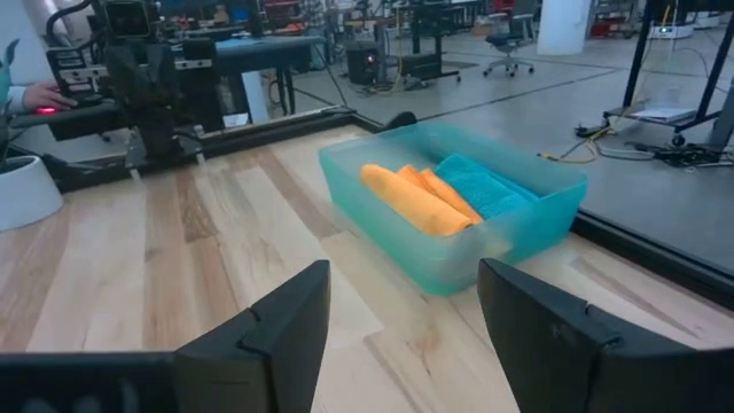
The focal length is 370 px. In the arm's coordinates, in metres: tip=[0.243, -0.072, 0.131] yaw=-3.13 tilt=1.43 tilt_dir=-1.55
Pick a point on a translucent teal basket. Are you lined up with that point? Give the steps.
Translucent teal basket: pixel (437, 258)
Going straight down, the gripper lands: below the image
Offset right in the image ≈ 0.038 m
Offset up in the image ≈ 0.146 m
Image right, in the arm's axes = (cos(yaw), sin(yaw)) = (cos(-3.13), sin(-3.13)) = (-1.000, -0.012)
Image up, in the arm's axes = (-sin(yaw), cos(yaw)) = (0.012, -1.000)
Move = offset right × image right + offset up × image up = 0.038 × (-1.000, -0.012) + 0.146 × (0.012, -1.000) = (-0.036, -0.146) m
New position = tip + move = (0.243, -0.072) + (-0.036, -0.146) = (0.207, -0.218) m
Length of the move = √((-0.036)² + (-0.146)²) = 0.150 m
Lined up (within 0.02 m)? 0.150 ≥ 0.02, so no
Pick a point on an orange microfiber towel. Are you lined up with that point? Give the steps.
Orange microfiber towel: pixel (431, 216)
Going straight down, the gripper lands: below the image
Offset right in the image ≈ 0.043 m
Offset up in the image ≈ 0.213 m
Image right, in the arm's axes = (cos(yaw), sin(yaw)) = (cos(-3.13), sin(-3.13)) = (-1.000, -0.012)
Image up, in the arm's axes = (-sin(yaw), cos(yaw)) = (0.012, -1.000)
Move = offset right × image right + offset up × image up = 0.043 × (-1.000, -0.012) + 0.213 × (0.012, -1.000) = (-0.040, -0.214) m
New position = tip + move = (0.243, -0.072) + (-0.040, -0.214) = (0.203, -0.286) m
Length of the move = √((-0.040)² + (-0.214)²) = 0.218 m
Lined up (within 0.02 m)? 0.218 ≥ 0.02, so no
